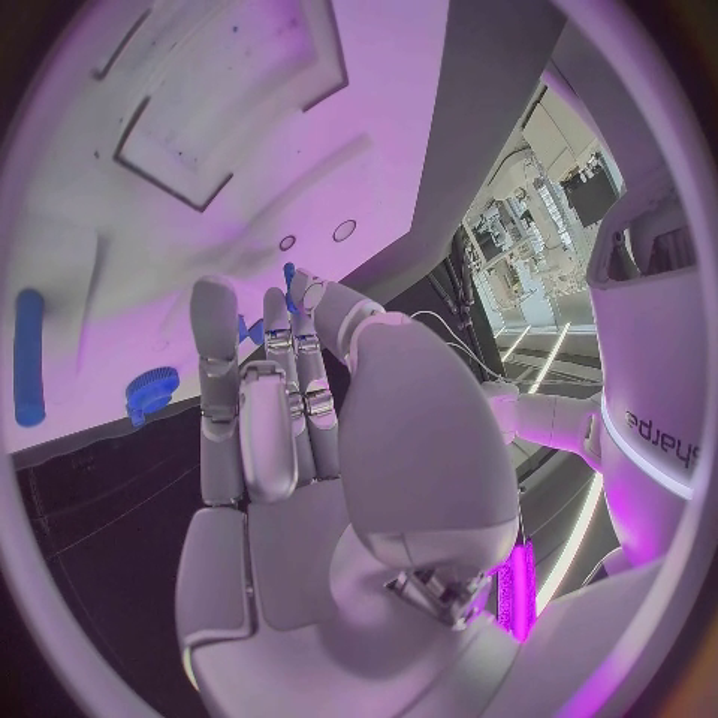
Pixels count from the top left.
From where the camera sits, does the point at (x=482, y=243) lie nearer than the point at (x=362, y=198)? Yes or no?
No.

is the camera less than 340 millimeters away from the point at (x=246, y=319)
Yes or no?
Yes.

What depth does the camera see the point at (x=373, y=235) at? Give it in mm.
Measured from the camera, the point at (x=373, y=235) is 198 millimeters away.

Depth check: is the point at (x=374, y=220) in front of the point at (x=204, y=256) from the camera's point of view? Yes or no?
No.

